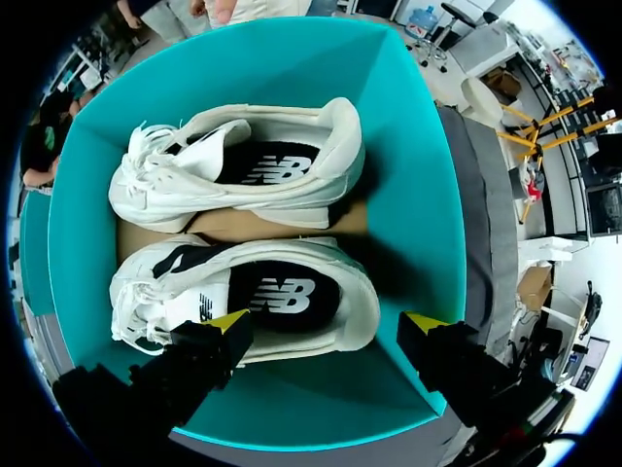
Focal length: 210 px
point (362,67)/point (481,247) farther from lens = point (481,247)
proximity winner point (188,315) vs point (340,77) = point (188,315)
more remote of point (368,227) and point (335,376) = point (368,227)
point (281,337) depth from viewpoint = 14 cm
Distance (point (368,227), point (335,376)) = 15 cm
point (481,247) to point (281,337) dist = 30 cm
